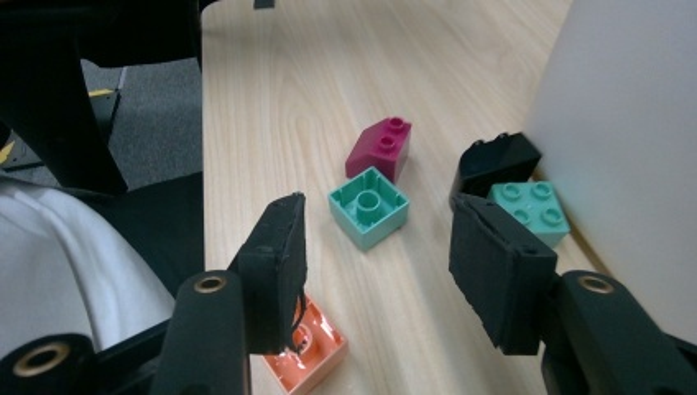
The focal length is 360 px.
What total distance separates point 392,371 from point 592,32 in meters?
0.167

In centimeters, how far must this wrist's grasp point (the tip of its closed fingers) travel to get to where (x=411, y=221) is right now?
9.9

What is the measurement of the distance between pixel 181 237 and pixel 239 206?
91 mm

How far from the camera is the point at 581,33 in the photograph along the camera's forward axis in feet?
0.495

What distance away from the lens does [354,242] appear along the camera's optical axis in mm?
196

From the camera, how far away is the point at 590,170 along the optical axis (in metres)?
0.165

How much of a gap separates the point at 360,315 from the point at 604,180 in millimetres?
128

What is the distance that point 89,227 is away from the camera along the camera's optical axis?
0.818 feet

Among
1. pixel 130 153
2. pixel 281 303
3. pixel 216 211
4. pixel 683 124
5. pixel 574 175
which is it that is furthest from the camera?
pixel 130 153

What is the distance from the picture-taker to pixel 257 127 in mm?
259

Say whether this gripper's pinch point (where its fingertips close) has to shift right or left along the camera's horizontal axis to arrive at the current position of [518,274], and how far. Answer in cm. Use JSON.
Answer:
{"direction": "right", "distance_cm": 2.5}

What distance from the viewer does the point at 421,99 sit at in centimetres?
26.8

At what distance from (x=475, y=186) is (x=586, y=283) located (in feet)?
0.436

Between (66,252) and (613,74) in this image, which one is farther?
(66,252)

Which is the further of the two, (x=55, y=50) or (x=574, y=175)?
(x=55, y=50)

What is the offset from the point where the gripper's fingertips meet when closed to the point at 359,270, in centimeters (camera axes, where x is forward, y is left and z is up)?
(7.8, 0.3, -3.3)

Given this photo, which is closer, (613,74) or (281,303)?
(281,303)

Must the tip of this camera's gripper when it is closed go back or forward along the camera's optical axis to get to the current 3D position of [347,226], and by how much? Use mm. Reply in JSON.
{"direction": "forward", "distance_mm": 79}

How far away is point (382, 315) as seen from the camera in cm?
17.7

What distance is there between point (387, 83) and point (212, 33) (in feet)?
0.594

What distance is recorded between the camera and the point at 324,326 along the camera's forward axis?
15.9cm

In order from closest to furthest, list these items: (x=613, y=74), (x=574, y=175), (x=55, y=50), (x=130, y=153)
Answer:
(x=613, y=74)
(x=574, y=175)
(x=55, y=50)
(x=130, y=153)

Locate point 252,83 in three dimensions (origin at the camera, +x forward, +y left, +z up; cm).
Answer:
(29.0, 7.8, 9.3)

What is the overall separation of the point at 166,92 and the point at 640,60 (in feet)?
4.637

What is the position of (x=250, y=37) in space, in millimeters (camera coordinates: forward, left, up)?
(330, 90, 149)

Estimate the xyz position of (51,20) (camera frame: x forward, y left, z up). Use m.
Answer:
(0.260, 0.216, 0.129)

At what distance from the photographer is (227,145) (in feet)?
0.822
